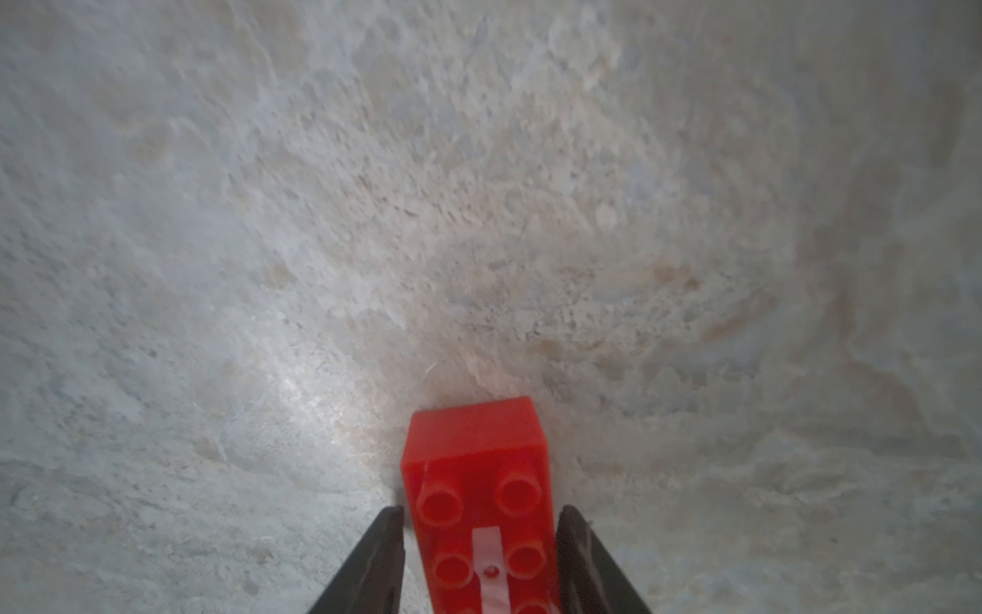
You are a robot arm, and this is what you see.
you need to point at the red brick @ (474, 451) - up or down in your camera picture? up
